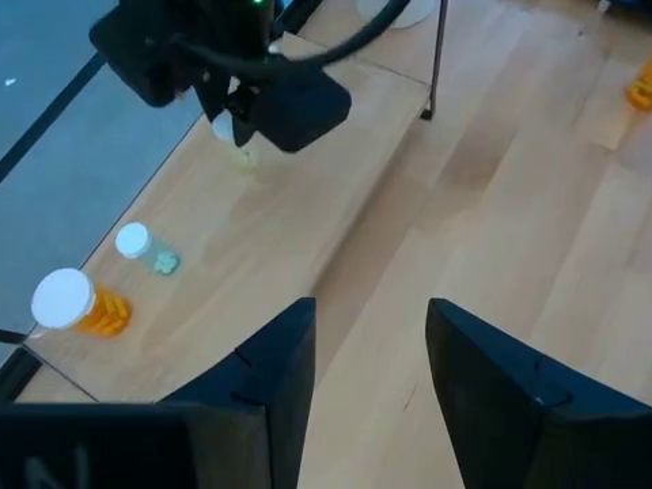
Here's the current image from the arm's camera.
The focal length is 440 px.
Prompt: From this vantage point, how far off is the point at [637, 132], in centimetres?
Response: 44.1cm

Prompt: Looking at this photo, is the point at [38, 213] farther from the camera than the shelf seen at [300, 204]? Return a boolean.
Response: true

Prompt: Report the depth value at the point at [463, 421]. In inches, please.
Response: 3.2in

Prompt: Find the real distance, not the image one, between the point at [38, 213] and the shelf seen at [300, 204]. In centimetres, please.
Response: 148.1cm

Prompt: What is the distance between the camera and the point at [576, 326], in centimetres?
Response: 38.0cm

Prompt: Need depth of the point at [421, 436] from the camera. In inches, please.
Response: 14.3in

